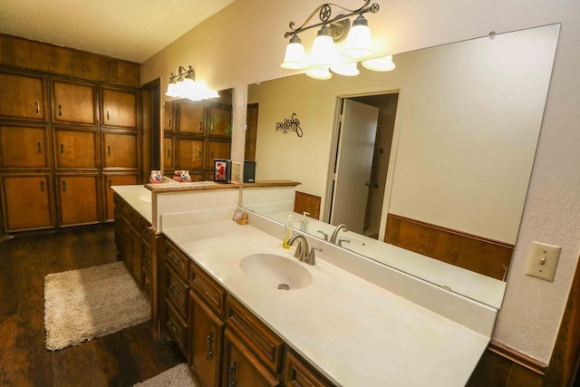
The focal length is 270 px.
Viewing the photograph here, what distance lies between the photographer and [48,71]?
11.0ft

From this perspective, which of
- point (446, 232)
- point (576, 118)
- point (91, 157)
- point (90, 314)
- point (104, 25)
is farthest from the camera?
point (91, 157)

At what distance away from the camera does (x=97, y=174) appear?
388 centimetres

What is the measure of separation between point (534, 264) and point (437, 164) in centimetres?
45

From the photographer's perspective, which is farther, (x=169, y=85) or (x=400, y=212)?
(x=169, y=85)

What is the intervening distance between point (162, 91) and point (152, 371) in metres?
2.81

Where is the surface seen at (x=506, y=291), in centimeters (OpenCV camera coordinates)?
(72, 33, 90)

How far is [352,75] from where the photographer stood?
4.43 feet

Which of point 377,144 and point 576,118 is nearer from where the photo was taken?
point 576,118

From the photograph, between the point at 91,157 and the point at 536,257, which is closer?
the point at 536,257

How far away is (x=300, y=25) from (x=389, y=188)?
1068 mm

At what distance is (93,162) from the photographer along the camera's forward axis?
3830 mm

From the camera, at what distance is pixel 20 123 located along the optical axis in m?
3.30

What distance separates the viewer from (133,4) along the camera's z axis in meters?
2.14

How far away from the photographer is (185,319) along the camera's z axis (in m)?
1.56

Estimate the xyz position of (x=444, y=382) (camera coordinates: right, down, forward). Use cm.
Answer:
(42, 51, 73)

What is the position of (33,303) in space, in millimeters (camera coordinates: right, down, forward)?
(-2082, 892, 2205)

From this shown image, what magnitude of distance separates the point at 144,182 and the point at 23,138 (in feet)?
4.67

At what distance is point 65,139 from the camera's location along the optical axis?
11.8 ft

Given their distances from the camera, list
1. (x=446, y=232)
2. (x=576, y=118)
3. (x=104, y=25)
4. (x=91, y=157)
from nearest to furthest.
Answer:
(x=576, y=118)
(x=446, y=232)
(x=104, y=25)
(x=91, y=157)

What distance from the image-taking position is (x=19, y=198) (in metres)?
3.43

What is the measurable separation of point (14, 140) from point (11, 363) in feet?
9.49

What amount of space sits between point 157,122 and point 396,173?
131 inches
